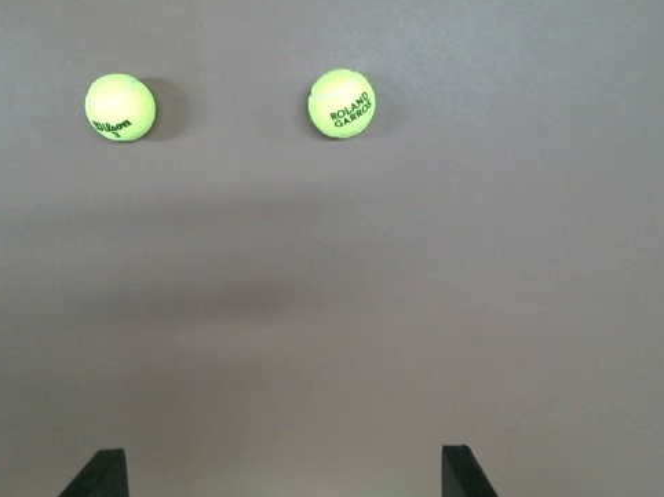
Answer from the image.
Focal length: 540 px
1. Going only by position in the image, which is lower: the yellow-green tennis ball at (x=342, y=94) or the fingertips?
The fingertips.
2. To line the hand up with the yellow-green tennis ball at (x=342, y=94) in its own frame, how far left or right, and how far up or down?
3.6 cm to the right / 17.8 cm up.
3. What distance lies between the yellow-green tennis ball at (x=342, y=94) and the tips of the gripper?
41.4 cm.
